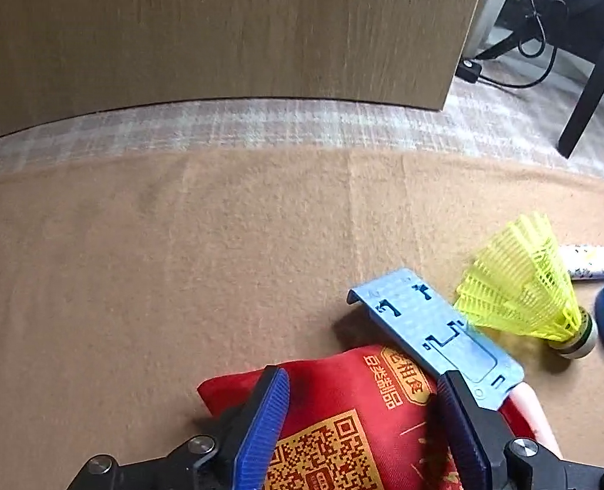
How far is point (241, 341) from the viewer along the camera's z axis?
0.526 feet

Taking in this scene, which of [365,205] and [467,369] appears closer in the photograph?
[467,369]

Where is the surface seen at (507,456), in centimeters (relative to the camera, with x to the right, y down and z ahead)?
(4.3, 4.6, 5.9)

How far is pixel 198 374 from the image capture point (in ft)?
0.500

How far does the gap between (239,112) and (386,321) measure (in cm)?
17.9

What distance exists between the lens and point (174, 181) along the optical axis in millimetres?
207

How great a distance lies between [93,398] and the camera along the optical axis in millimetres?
144

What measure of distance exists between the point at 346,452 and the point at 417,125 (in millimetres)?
219

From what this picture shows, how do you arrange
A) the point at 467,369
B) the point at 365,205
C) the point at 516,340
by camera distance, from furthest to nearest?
the point at 365,205 > the point at 516,340 > the point at 467,369

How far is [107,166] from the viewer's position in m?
0.215

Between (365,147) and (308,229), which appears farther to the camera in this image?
(365,147)

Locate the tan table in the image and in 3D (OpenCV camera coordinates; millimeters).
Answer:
[97, 291], at (-111, 22, 172)

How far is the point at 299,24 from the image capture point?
207mm

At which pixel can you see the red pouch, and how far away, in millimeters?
[361, 479], 91 millimeters

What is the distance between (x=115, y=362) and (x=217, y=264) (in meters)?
0.072

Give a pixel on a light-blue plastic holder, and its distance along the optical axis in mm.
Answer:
(433, 332), 134 mm

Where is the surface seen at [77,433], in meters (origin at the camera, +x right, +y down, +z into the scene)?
(-0.115, 0.086, 0.135)

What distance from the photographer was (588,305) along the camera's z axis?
0.169m

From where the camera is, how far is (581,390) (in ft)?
0.468

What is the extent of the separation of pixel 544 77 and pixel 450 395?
1.138 feet
